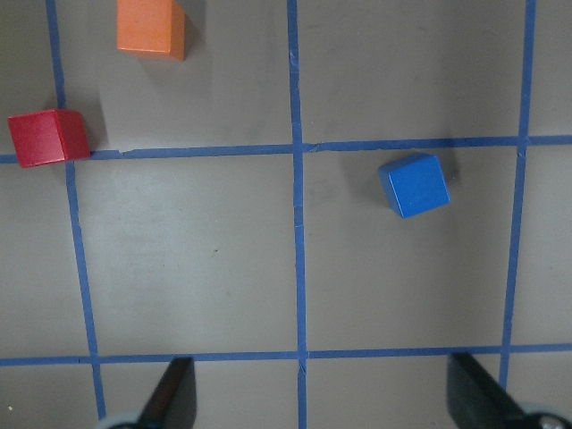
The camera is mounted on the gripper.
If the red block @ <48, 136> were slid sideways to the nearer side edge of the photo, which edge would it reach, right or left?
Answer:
left
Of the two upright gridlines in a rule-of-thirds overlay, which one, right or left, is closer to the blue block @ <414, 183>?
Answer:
right
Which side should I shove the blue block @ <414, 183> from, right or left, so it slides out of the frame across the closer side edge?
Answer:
left
